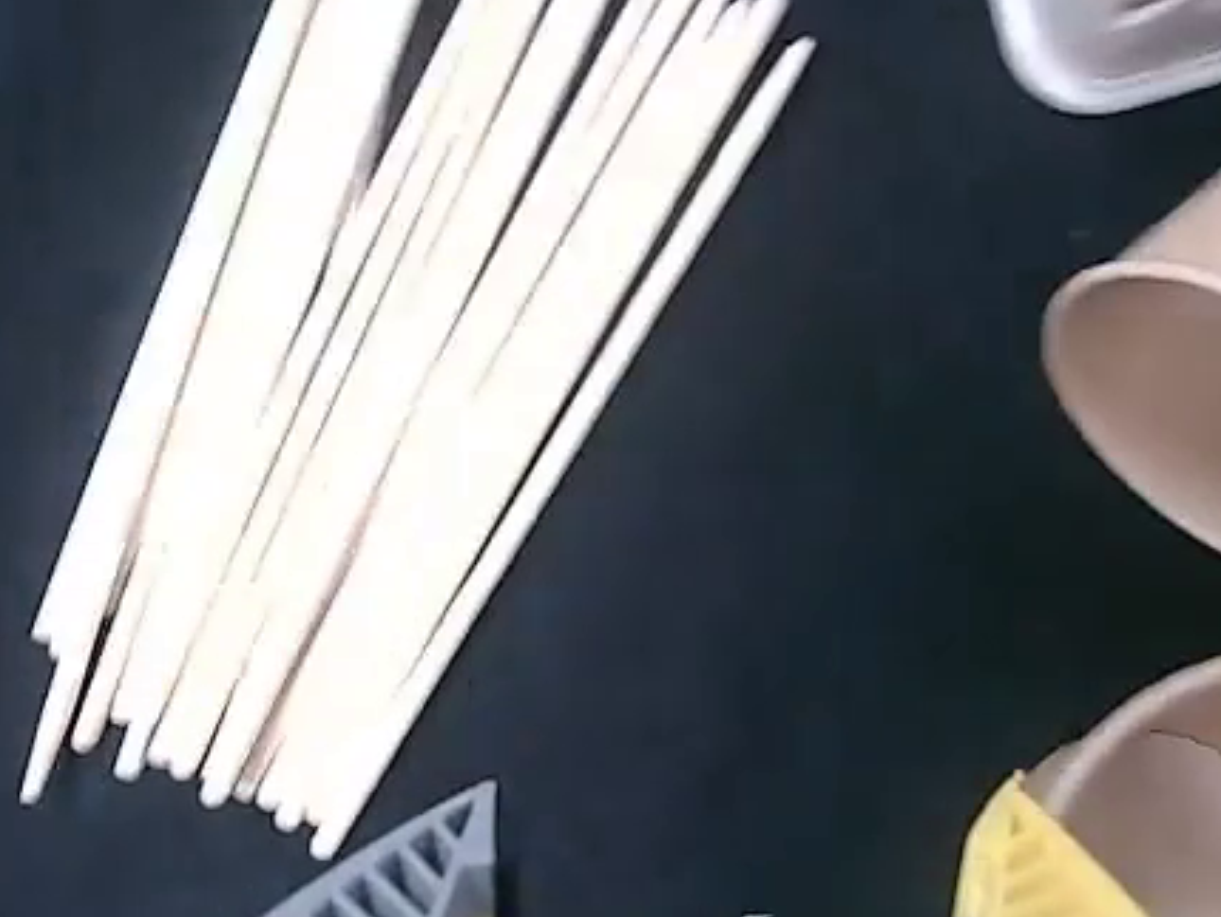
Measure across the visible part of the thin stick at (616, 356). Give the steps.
Actual size ~ 19.6 cm
Edge pixels: (313, 853), (808, 42)
Size in the image = sqrt((808 - 313)**2 + (853 - 42)**2) = 950 px
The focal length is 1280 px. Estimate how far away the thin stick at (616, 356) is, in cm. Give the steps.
Distance = focal length * actual size / size in the image = 1280 * 19.6 / 950 = 26.4 cm
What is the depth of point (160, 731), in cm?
27.5
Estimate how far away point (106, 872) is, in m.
0.28
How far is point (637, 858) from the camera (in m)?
0.26
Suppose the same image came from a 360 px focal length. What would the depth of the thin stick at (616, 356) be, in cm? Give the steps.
Distance = focal length * actual size / size in the image = 360 * 19.6 / 950 = 7.4 cm
